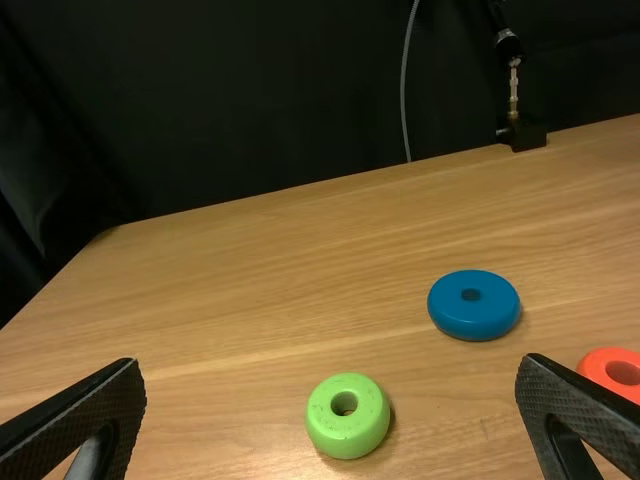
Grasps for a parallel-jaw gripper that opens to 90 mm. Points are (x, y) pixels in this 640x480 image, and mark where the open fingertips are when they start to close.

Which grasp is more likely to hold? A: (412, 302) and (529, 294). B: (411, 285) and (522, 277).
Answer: A

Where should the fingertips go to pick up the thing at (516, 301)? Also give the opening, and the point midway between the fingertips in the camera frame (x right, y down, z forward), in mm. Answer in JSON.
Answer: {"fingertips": [[414, 309], [535, 311]], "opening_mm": 88, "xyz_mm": [115, 56, 300]}

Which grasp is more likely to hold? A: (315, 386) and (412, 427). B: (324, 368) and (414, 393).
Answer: A

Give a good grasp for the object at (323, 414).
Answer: [[292, 440], [404, 404]]

